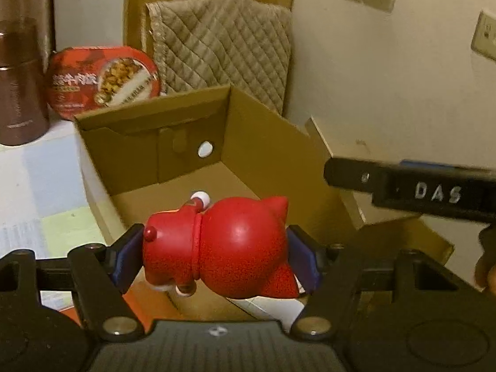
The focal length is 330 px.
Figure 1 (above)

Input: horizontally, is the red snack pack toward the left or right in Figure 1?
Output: left
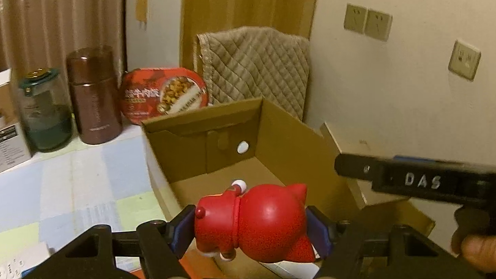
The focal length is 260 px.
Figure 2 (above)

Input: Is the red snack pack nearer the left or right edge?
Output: left
